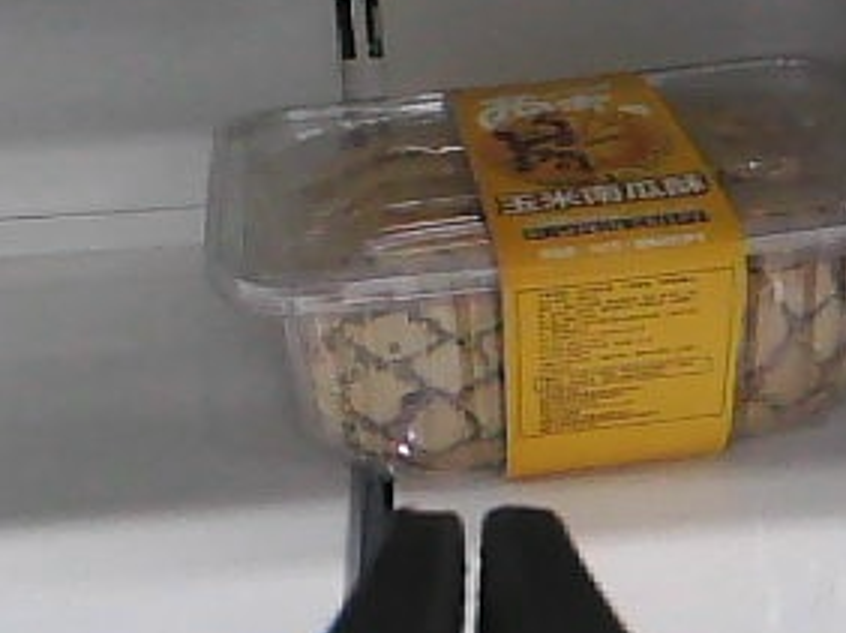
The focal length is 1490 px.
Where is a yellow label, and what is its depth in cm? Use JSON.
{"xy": [616, 232], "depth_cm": 47.1}
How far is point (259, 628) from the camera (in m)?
0.428
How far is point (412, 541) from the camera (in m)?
0.111
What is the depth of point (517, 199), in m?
0.497
